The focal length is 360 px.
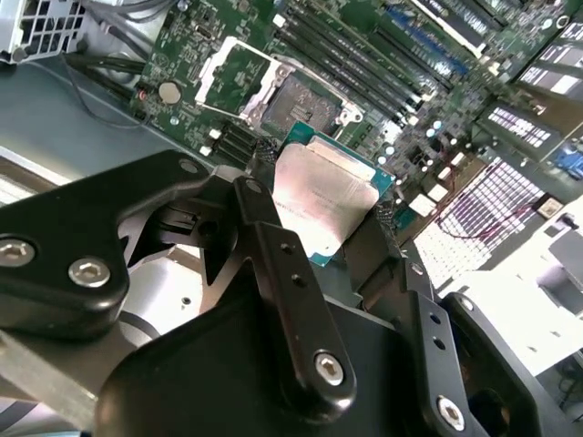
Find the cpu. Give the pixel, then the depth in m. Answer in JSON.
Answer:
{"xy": [322, 195], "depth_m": 0.142}

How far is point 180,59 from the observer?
325mm

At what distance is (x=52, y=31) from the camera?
0.284m

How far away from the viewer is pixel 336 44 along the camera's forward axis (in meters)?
0.312

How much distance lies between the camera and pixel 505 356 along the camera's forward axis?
9.3 centimetres

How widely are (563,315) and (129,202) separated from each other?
1.974 feet

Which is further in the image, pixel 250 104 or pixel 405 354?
pixel 250 104

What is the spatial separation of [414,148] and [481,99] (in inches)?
2.87

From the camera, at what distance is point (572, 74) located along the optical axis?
10.53 inches

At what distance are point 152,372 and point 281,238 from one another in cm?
4.3

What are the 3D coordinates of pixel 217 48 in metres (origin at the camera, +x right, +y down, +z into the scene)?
(-0.065, -0.150, 0.320)

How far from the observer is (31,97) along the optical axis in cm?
28.1

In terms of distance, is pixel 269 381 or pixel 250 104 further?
pixel 250 104

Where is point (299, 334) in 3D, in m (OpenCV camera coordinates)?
(0.002, 0.021, 0.065)

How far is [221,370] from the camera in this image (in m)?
0.061

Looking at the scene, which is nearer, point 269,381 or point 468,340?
point 269,381

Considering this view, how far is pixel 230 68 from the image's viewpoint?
1.076 feet

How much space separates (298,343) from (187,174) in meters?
0.059
